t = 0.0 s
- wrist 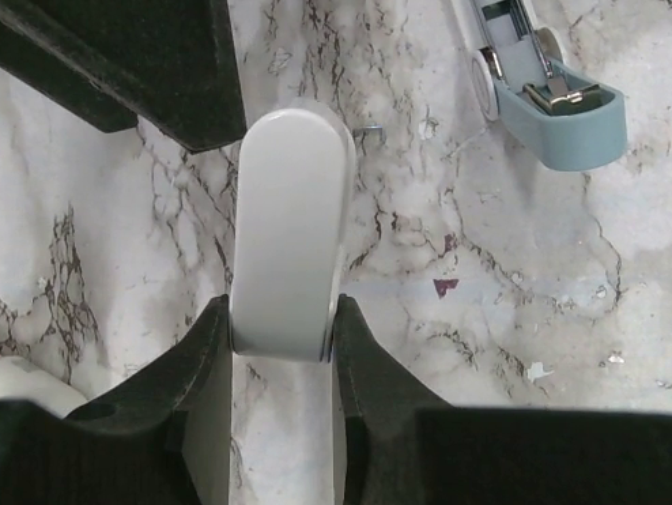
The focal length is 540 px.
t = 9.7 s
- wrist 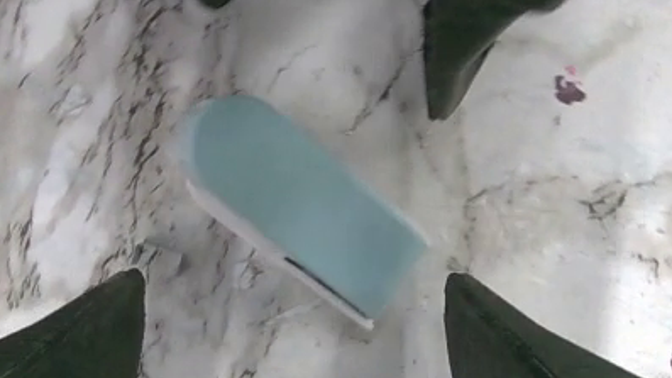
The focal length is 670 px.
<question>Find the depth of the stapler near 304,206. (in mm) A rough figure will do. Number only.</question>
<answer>143</answer>
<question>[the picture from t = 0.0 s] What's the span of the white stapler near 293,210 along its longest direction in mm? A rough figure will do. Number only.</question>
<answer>59</answer>
